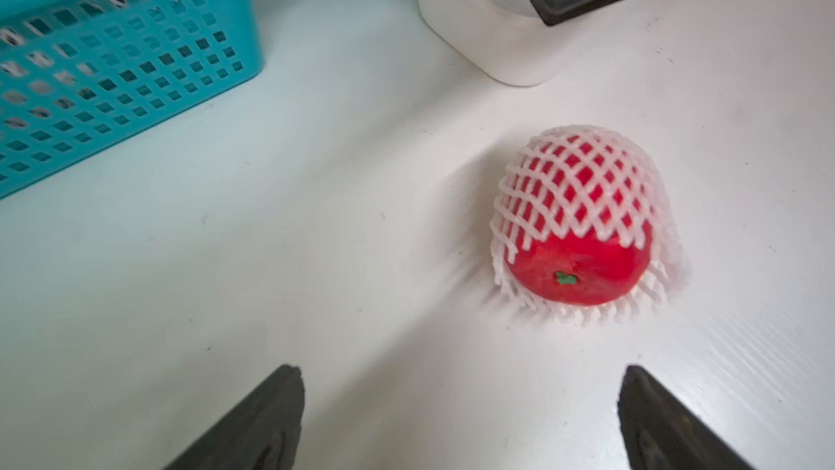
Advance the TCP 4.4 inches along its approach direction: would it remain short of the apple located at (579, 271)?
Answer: Nope
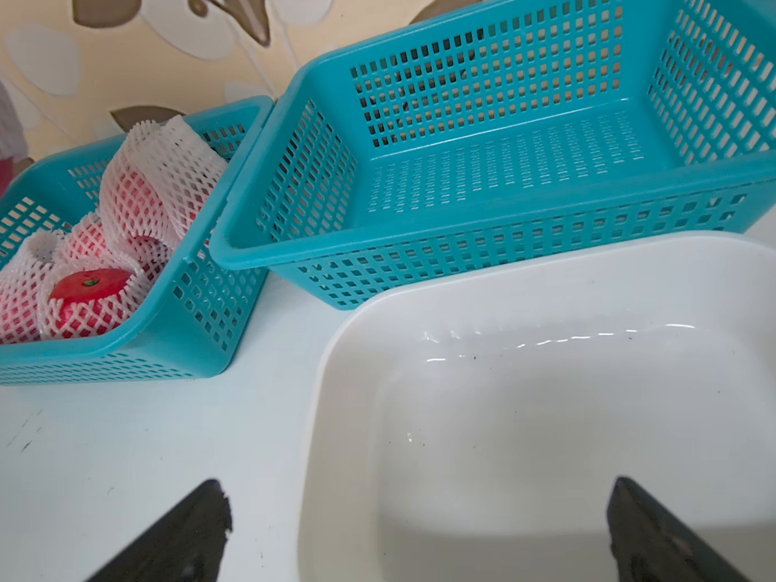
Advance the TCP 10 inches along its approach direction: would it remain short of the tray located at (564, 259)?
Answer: Nope
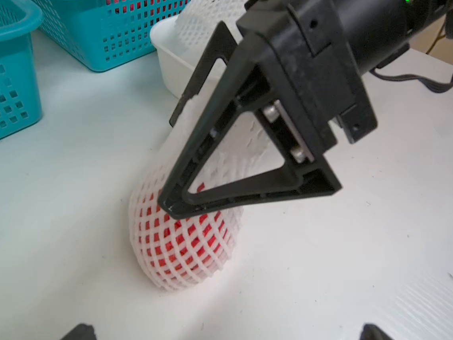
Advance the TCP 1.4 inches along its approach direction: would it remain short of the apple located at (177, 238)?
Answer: Yep
